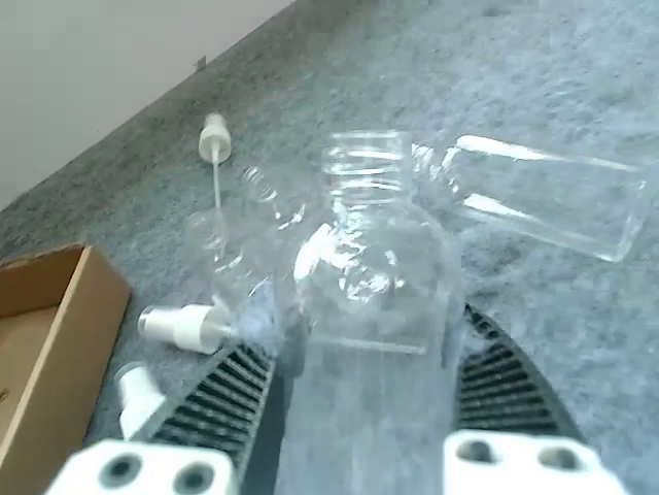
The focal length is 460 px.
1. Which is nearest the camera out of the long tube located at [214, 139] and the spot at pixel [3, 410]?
That's the spot at pixel [3, 410].
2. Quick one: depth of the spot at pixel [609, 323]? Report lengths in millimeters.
I'd estimate 186 mm.
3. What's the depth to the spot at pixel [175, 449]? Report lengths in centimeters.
I'd say 7.9 cm.
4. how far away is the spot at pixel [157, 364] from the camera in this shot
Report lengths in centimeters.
Estimated at 24.4 cm.
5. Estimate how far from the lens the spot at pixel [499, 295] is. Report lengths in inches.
About 8.2 in from the camera.
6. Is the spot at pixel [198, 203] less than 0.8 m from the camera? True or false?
True
